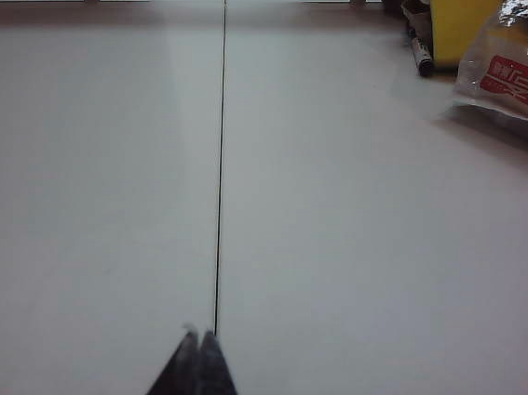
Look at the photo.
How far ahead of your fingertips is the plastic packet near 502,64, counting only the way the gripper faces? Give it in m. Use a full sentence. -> For the fingertips to be even with the plastic packet near 502,64, the arm must advance 0.280 m.
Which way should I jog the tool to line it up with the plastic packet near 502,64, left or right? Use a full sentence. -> Compared with the jaws, the plastic packet near 502,64 is off to the right.
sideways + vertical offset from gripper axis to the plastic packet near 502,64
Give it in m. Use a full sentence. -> Aligning the claw with the plastic packet near 502,64 in the tool frame takes 0.213 m right and 0.024 m down.
